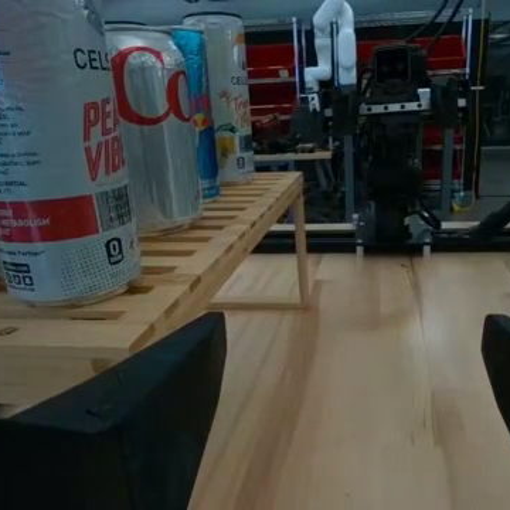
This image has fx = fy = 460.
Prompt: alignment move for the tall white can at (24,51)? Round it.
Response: 12 cm to the left, then 7 cm up

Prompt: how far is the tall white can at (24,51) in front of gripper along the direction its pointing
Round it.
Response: 8 cm

